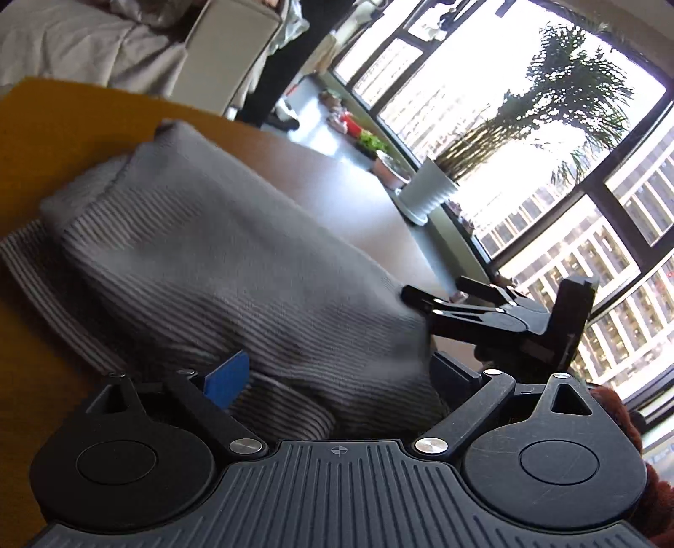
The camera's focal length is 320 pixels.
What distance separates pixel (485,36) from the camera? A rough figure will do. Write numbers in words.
Six feet.
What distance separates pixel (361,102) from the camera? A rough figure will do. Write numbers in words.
Ten feet.
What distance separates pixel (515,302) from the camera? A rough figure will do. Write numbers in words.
One foot.
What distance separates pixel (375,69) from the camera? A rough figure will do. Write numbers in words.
Ten feet.
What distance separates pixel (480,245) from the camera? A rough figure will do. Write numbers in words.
Seven feet.
